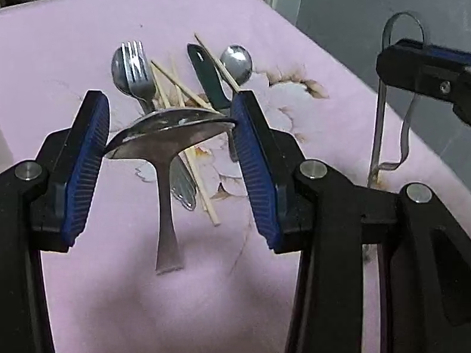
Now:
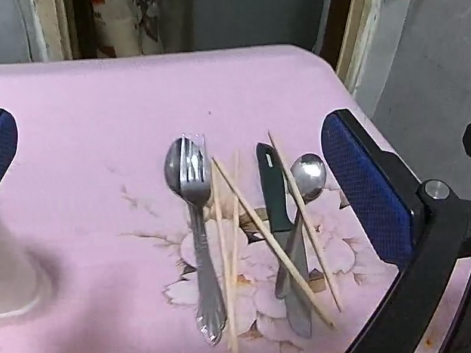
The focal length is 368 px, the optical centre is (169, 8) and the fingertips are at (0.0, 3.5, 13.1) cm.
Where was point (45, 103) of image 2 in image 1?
out of view
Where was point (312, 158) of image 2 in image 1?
[237, 48]
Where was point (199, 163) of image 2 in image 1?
[141, 65]
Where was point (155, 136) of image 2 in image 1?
[96, 51]
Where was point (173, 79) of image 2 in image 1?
[102, 3]
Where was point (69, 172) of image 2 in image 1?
[27, 94]
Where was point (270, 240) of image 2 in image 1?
[216, 114]
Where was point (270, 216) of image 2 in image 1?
[211, 99]
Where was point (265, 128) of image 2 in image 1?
[191, 31]
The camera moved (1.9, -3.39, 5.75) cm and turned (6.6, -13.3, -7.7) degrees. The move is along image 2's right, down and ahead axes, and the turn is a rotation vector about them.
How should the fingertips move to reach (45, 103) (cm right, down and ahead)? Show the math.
Match in image 1: out of view, so can't triangulate
Estimated depth ≈ 35.5 cm
Right of the camera ≈ -12.8 cm
Down from the camera ≈ 9.8 cm
Offset = (right, down, depth) - fingertips = (-12.8, 9.8, 35.5) - (0.0, 3.5, 13.1) = (-12.8, 6.3, 22.4) cm
If I closed now, would that point be between the fingertips? no
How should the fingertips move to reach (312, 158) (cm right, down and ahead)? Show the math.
Match in image 1: (237, 48)
Lens distortion: too large to triangulate
Estimated depth ≈ 28.9 cm
Right of the camera ≈ 12.7 cm
Down from the camera ≈ 13.3 cm
Offset = (right, down, depth) - fingertips = (12.7, 13.3, 28.9) - (0.0, 3.5, 13.1) = (12.7, 9.8, 15.8) cm
If I closed now, would that point be between the fingertips? no
